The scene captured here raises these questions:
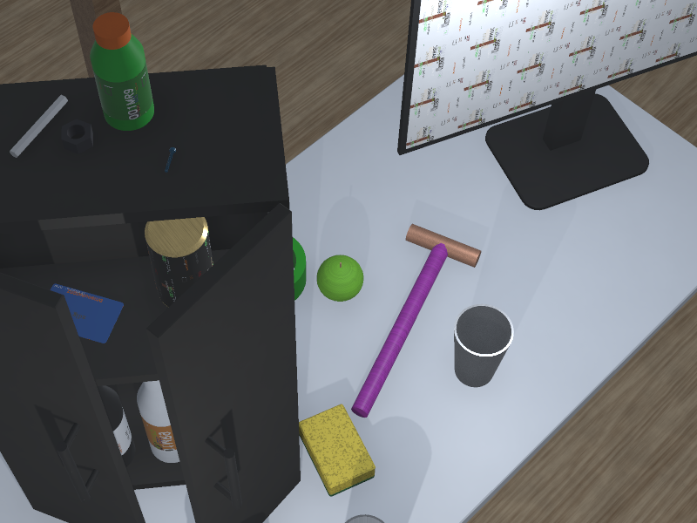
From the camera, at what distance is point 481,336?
1630mm

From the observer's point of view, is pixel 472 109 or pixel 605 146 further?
pixel 605 146

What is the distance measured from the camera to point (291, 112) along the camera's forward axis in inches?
120.79

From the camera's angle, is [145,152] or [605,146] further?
[605,146]

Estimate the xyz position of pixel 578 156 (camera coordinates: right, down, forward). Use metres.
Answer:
(0.359, -0.164, 1.844)

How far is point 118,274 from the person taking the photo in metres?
1.35

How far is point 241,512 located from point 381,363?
312 millimetres

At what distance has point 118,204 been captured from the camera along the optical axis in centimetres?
102.7

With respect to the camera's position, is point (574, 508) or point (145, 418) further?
point (574, 508)

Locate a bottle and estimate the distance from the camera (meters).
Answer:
(121, 73), 1.005 meters

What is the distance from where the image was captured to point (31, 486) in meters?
1.44

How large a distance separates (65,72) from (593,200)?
1772 mm

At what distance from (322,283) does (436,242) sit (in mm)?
188

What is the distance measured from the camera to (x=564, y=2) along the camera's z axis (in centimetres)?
153.3

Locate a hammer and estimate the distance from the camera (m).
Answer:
(411, 308), 1.675 m

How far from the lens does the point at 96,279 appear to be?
1.34 meters

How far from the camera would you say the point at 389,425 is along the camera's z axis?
5.269ft

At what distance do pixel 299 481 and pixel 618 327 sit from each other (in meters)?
0.51

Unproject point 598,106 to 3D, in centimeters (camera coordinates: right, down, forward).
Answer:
(40.1, -24.8, 189.9)
